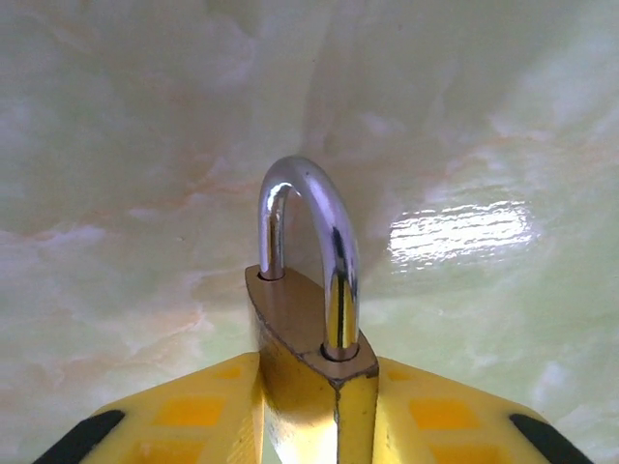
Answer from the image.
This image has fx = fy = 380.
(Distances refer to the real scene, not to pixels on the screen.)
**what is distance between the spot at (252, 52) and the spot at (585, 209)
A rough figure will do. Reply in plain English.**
Roughly 10cm.

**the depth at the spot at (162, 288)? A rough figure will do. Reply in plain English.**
The depth is 11cm.

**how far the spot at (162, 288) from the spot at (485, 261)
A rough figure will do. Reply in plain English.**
Roughly 9cm in a straight line.

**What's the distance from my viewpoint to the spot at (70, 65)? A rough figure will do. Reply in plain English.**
Approximately 8cm.

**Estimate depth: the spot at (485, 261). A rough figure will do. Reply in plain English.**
Maybe 11cm.

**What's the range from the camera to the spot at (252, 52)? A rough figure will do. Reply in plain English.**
Maybe 8cm.

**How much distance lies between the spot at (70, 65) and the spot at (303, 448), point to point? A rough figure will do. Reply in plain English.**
Approximately 10cm.

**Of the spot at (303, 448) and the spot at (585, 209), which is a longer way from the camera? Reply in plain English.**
The spot at (585, 209) is the farther one.

